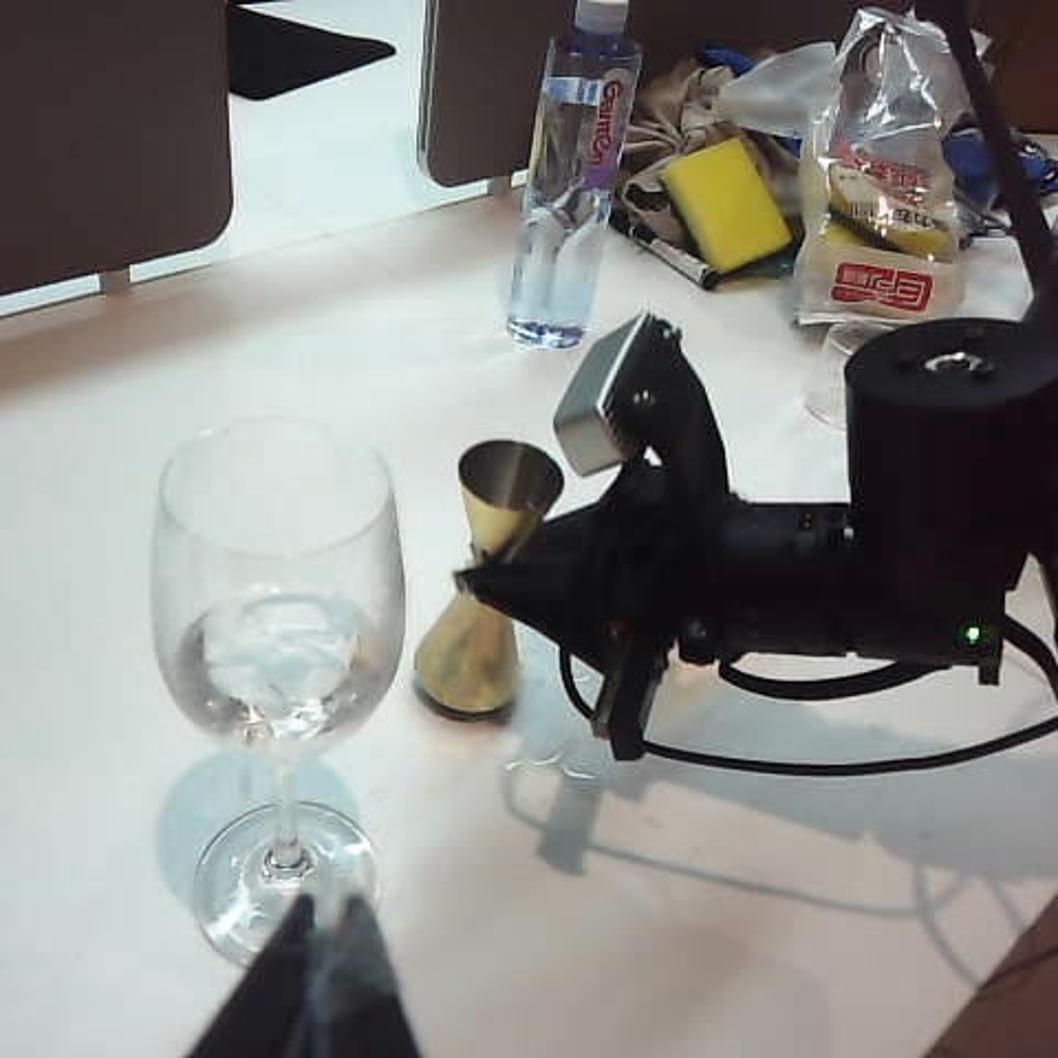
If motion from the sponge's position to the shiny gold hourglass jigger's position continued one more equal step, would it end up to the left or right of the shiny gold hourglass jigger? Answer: Left
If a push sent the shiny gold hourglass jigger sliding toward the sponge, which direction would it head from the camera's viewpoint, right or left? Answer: Right
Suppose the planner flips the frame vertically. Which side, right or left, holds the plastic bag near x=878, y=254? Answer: Right
